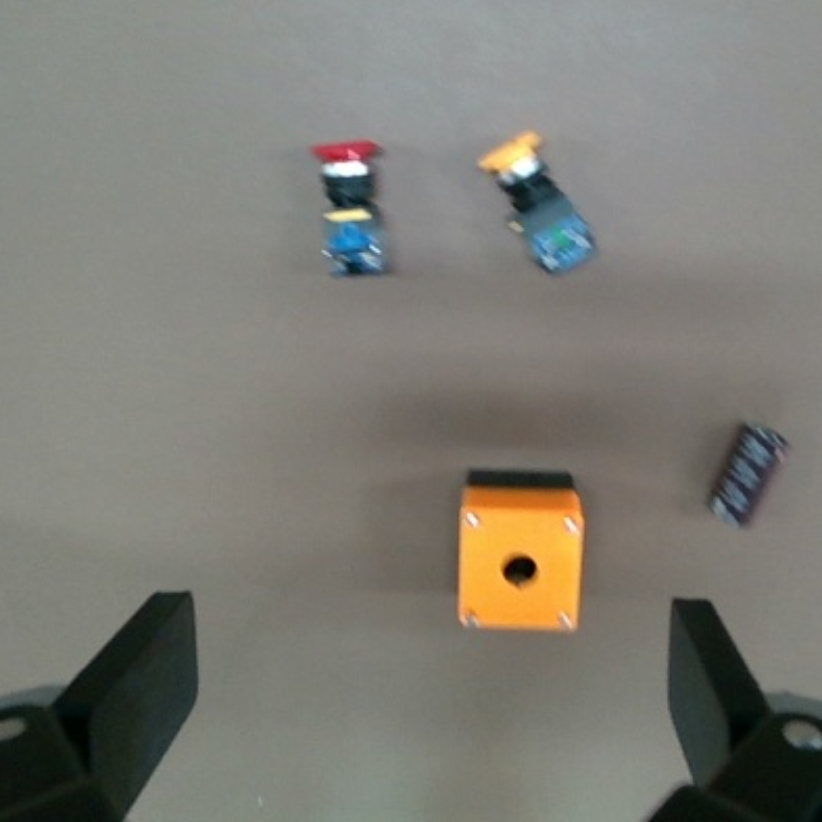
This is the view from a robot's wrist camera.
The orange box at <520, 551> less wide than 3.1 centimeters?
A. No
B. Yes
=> A.
